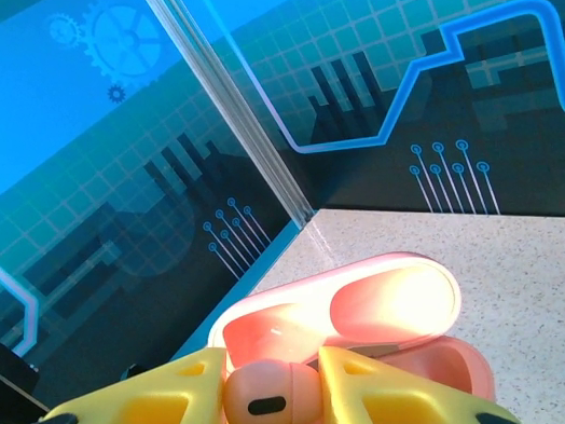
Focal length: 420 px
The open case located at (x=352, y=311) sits 10.1 centimetres from the camera.
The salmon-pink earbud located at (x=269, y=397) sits 7.9 centimetres from the camera.
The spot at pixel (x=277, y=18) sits 65.5 centimetres from the camera.
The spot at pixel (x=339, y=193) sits 85.7 centimetres from the camera.
